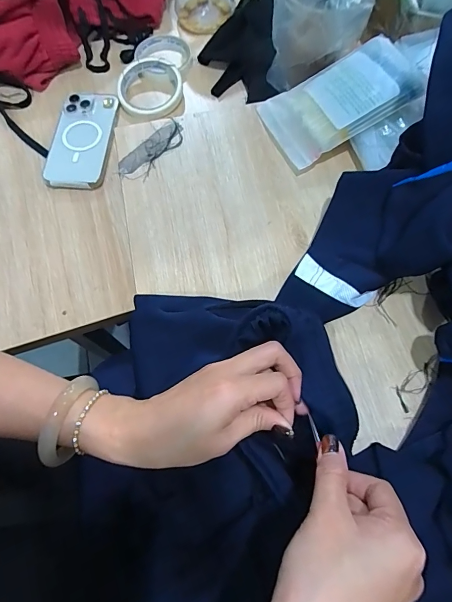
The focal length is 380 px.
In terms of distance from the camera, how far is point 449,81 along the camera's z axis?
32.8 cm

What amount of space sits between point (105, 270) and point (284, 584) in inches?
14.55

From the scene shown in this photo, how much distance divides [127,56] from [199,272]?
40.7cm

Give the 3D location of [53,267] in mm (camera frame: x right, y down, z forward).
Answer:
(-215, -42, 469)

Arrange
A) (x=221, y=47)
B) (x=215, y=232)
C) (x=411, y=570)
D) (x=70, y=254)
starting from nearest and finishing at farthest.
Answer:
(x=411, y=570), (x=215, y=232), (x=70, y=254), (x=221, y=47)

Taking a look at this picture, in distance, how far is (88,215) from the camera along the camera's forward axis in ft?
1.62

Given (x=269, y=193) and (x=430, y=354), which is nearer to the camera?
(x=430, y=354)

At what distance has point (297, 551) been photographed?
209 mm

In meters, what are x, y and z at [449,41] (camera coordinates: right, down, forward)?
(0.199, -0.231, 0.335)

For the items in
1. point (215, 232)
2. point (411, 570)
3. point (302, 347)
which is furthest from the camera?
point (215, 232)

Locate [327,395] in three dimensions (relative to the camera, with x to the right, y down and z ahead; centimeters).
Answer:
(8.7, 8.2, 32.3)

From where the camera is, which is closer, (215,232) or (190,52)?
(215,232)

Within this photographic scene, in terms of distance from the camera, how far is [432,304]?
396 mm

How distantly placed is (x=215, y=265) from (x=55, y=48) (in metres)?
0.43

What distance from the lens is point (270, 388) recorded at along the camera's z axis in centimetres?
27.3

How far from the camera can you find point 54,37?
0.54 meters

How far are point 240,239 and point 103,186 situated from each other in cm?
21.5

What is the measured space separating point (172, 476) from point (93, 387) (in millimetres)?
112

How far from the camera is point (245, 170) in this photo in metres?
0.47

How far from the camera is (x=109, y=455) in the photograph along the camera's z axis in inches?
10.68

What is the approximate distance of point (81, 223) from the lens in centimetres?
49.0

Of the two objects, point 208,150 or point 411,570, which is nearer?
point 411,570

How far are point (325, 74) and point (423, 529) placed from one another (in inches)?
19.46
